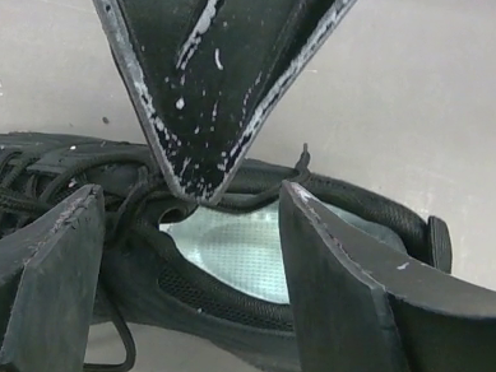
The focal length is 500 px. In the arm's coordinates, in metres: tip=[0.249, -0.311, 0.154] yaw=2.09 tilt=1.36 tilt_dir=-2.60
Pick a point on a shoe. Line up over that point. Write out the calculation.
Shoe: at (186, 268)
Spot straight below the gripper: (189, 195)
Gap right in the picture: about -0.006 m
Gap up in the picture: about -0.012 m
Picture right, in the arm's axes = (cos(yaw), sin(yaw)) = (cos(2.09), sin(2.09)) = (-0.496, 0.868)
Picture up, in the arm's axes = (-sin(yaw), cos(yaw)) = (-0.868, -0.496)
Move = gap right * picture right + gap up * picture up = -0.006 * (-0.496, 0.868) + (-0.012) * (-0.868, -0.496) = (0.013, 0.001) m
Goal = tip + move = (0.249, -0.311) + (0.013, 0.001) = (0.262, -0.310) m
Length of the move = sqrt(0.013^2 + 0.001^2) = 0.013 m
Lined up before moving (within 0.02 m)? 0.013 < 0.02, so yes
